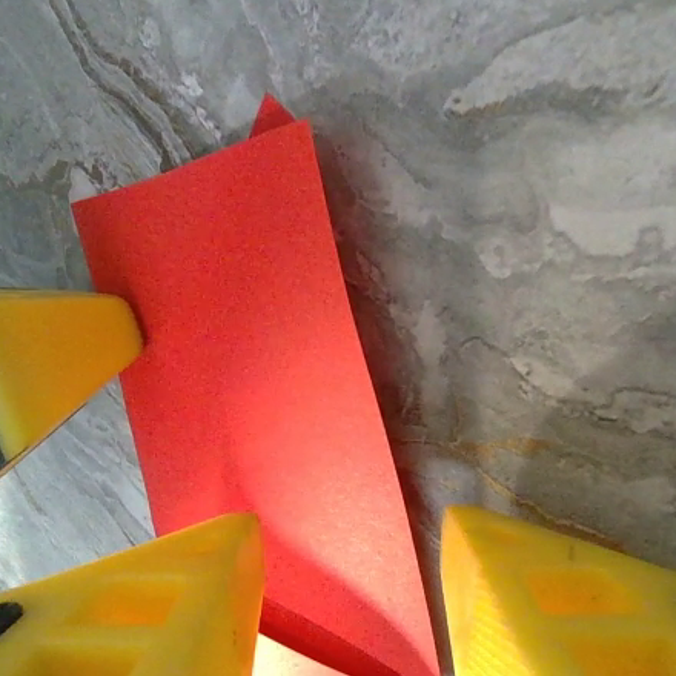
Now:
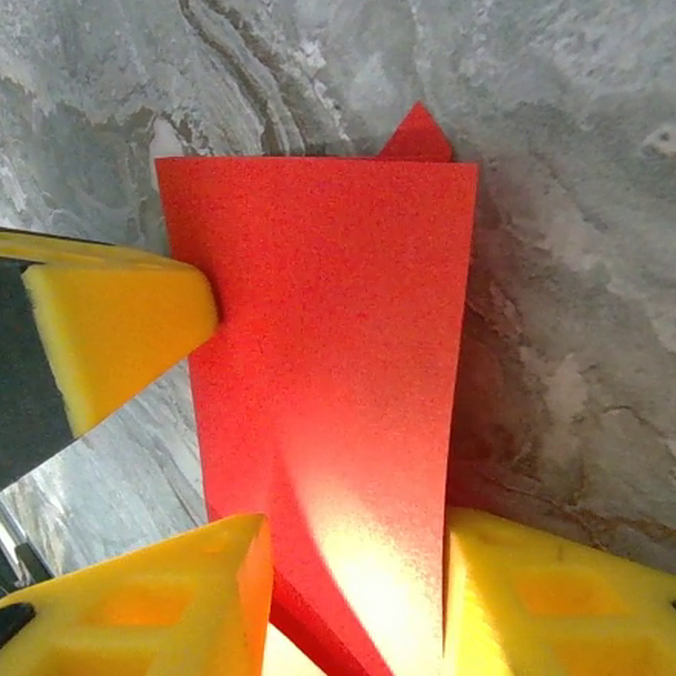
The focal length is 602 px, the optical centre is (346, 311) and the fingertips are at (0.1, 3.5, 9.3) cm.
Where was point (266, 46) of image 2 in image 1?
[154, 86]
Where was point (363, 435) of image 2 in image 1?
[296, 420]
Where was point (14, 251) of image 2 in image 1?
out of view
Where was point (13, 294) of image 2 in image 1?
out of view
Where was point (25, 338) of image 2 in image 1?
out of view
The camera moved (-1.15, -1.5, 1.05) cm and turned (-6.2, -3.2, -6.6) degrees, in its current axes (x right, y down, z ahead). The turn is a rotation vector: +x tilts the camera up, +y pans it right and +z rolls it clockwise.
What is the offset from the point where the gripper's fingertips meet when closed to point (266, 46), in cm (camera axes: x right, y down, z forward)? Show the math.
Match in image 1: (154, 86)
Lens distortion: small
Corrected for the turn = (154, 86) rotated by (6.2, 3.2, 6.6) degrees = (214, -7)
Parallax in y = -7 - 46 = -53 px
Pixels from centre = -7 - 311 = -318 px
Depth = (focal length * move down - pixels from centre * move ahead) / parallax = (602 * (-1.5) - (-318) * 1.05) / (-53) = (-903 - (-333.9)) / (-53) = -569.1 / (-53) = 10.7 cm
Right of the camera = (x - centre x) * depth / focal length = (266 - 346) * 10.7 / 602 = -1.4 cm
Down from the camera = (y - centre y) * depth / focal length = (46 - 311) * 10.7 / 602 = -4.7 cm
From the fingertips = (right, down, depth) - fingertips = (-1.4, -4.7, 10.7) - (0.1, 3.5, 9.3) = (-1.5, -8.2, 1.4) cm
Between the fingers? no
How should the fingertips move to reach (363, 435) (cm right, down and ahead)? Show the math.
Match in image 1: (296, 420)
Lens distortion: small
Corrected for the turn = (296, 420) rotated by (6.2, 3.2, 6.6) degrees = (322, 349)
Parallax in y = 349 - 435 = -86 px
Pixels from centre = 349 - 311 = 38 px
Depth = (focal length * move down - pixels from centre * move ahead) / parallax = (602 * (-1.5) - 38 * 1.05) / (-86) = (-903 - 39.9) / (-86) = -942.9 / (-86) = 11.0 cm
Right of the camera = (x - centre x) * depth / focal length = (363 - 346) * 11.0 / 602 = 0.3 cm
Down from the camera = (y - centre y) * depth / focal length = (435 - 311) * 11.0 / 602 = 2.3 cm
From the fingertips = (right, down, depth) - fingertips = (0.3, 2.3, 11.0) - (0.1, 3.5, 9.3) = (0.2, -1.2, 1.7) cm
Between the fingers? no
